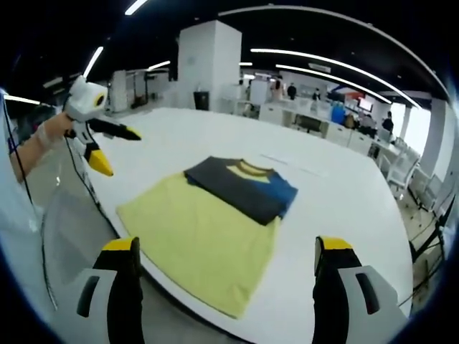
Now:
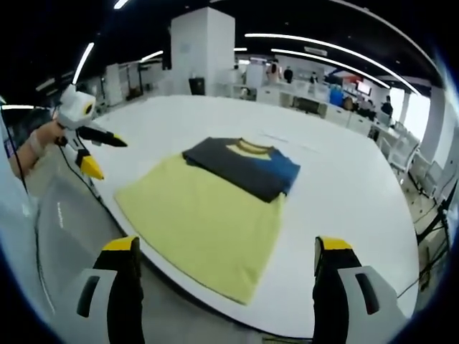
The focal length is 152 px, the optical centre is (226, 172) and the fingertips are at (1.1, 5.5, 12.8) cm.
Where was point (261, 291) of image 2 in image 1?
[252, 307]
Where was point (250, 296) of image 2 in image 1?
[242, 311]
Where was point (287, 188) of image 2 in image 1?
[283, 211]
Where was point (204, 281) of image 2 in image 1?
[199, 295]
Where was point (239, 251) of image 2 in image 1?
[234, 270]
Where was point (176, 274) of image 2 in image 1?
[173, 287]
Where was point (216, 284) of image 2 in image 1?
[211, 299]
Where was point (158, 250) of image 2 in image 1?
[157, 264]
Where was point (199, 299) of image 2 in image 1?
[194, 312]
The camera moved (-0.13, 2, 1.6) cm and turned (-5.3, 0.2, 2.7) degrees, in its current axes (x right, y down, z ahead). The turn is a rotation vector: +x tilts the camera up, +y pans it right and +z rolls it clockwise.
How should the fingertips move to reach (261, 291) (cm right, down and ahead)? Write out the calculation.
Same point in image 1: (252, 307)
Lens distortion: too large to triangulate
Depth ≈ 17.1 cm
Right of the camera ≈ 5.2 cm
Down from the camera ≈ 17.8 cm
From the fingertips = (right, down, depth) - fingertips = (5.2, 17.8, 17.1) - (1.1, 5.5, 12.8) = (4.1, 12.3, 4.3) cm
Between the fingers? no
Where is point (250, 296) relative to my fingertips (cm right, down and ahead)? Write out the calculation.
Same point in image 1: (242, 311)
Lens distortion: too large to triangulate
Depth ≈ 16.5 cm
Right of the camera ≈ 3.5 cm
Down from the camera ≈ 18.1 cm
From the fingertips = (right, down, depth) - fingertips = (3.5, 18.1, 16.5) - (1.1, 5.5, 12.8) = (2.4, 12.6, 3.7) cm
Between the fingers? no
